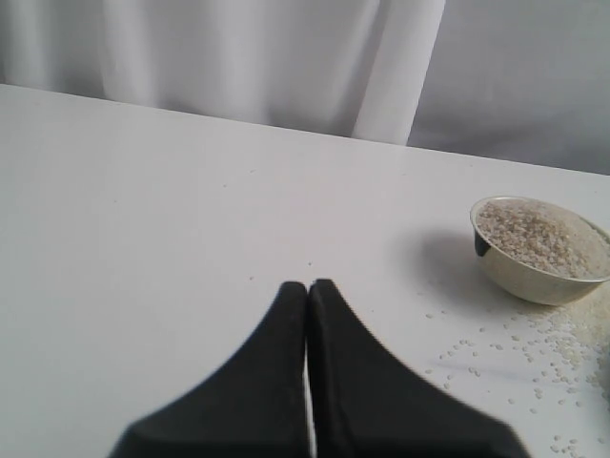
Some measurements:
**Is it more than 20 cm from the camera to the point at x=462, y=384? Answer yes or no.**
yes

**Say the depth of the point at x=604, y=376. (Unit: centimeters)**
Its depth is about 34.8 cm.

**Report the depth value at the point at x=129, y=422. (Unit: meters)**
Looks like 0.278 m.

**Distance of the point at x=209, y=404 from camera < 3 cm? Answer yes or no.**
no

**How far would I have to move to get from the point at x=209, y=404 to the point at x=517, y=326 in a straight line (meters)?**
0.376 m

